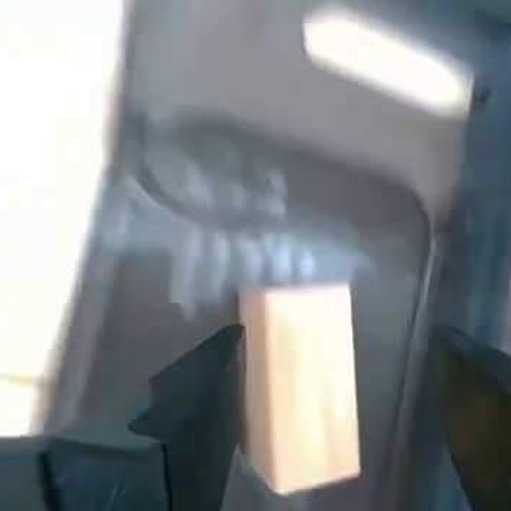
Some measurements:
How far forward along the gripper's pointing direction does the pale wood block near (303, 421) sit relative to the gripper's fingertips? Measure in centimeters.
1.7

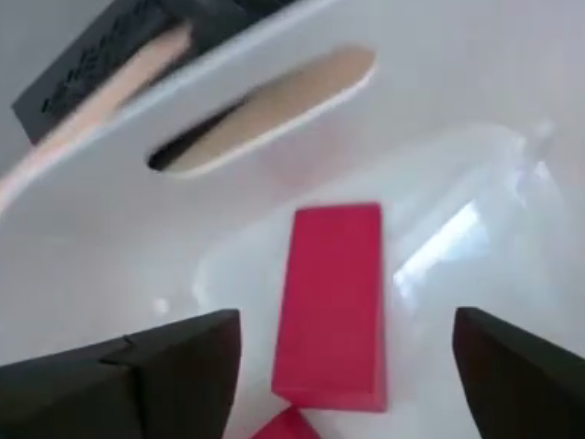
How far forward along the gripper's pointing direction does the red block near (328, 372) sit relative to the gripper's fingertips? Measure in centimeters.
3.2

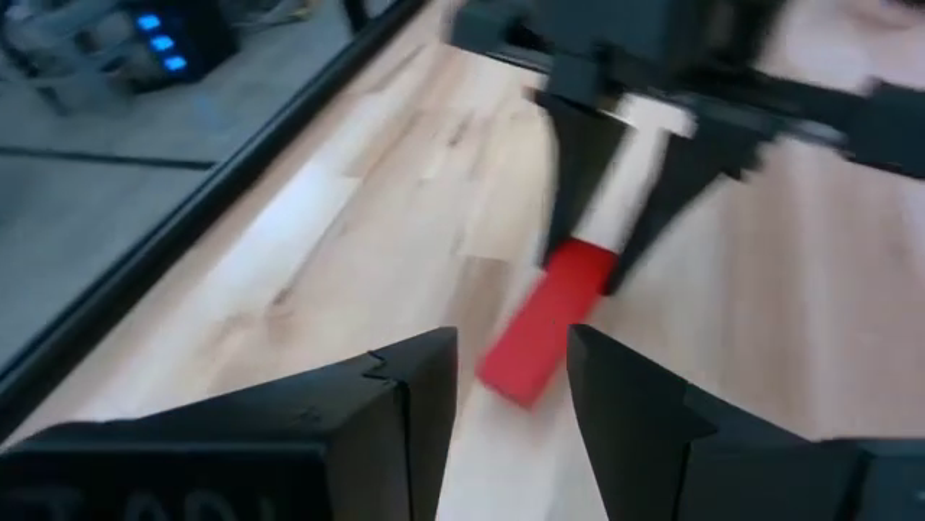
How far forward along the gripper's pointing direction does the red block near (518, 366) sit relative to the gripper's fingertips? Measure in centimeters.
6.2

